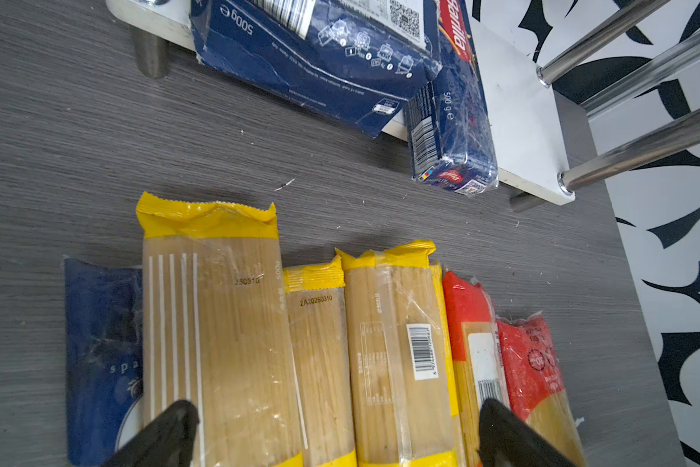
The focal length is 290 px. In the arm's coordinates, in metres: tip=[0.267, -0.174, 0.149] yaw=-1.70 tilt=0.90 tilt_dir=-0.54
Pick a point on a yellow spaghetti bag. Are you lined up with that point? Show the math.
Yellow spaghetti bag: pixel (216, 346)
Spot straight below the gripper: (258, 393)
Gap right in the picture ≈ -0.026 m
Gap up in the picture ≈ 0.024 m
Picture right, in the arm's axes = (cos(yaw), sin(yaw)) = (cos(-1.70), sin(-1.70)) = (-0.129, -0.992)
Picture up, in the arm's axes = (-sin(yaw), cos(yaw)) = (0.992, -0.129)
Move = gap right * picture right + gap up * picture up = -0.026 * (-0.129, -0.992) + 0.024 * (0.992, -0.129) = (0.027, 0.023) m
Goal = tip + move = (0.267, -0.174) + (0.027, 0.023) = (0.294, -0.151) m
Distance to move = sqrt(0.027^2 + 0.023^2) = 0.035 m
Lined up (within 0.02 m)? 0.035 >= 0.02, so no
